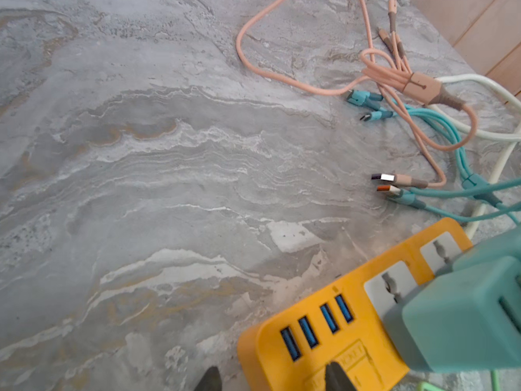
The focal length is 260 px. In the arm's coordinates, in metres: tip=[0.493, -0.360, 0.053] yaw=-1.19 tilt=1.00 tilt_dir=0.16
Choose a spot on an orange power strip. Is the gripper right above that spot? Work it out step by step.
Orange power strip: pixel (328, 329)
Spot straight below the gripper: (271, 374)
Error right in the picture: about 0.026 m
Error up in the picture: about 0.016 m
Picture right, in the arm's axes = (cos(yaw), sin(yaw)) = (cos(-1.19), sin(-1.19)) = (0.372, -0.928)
Picture up, in the arm's axes = (-sin(yaw), cos(yaw)) = (0.928, 0.372)
Move = error right * picture right + error up * picture up = 0.026 * (0.372, -0.928) + 0.016 * (0.928, 0.372) = (0.025, -0.018) m
New position = tip + move = (0.493, -0.360) + (0.025, -0.018) = (0.518, -0.378) m
Distance to move = sqrt(0.025^2 + (-0.018)^2) = 0.031 m
Lined up (within 0.02 m)? 0.031 >= 0.02, so no
